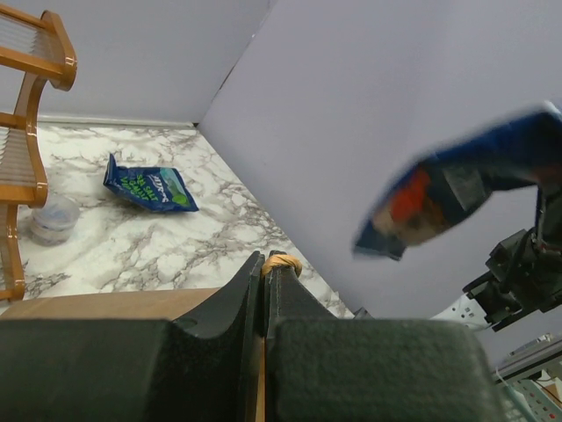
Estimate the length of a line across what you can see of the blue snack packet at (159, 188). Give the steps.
Physical size ≈ 17.7 cm
Edges: (104, 176), (191, 196)
Size in pixels = sqrt((191 - 104)^2 + (196 - 176)^2) = 89 px
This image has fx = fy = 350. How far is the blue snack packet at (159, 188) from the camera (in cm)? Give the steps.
Depth = focal length * physical size / size in pixels = 350 * 17.7 / 89 = 69.6 cm
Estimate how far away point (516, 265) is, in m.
0.37
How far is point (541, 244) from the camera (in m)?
0.28
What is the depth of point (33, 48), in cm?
35.4
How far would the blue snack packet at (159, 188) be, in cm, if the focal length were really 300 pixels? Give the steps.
Depth = focal length * physical size / size in pixels = 300 * 17.7 / 89 = 59.7 cm
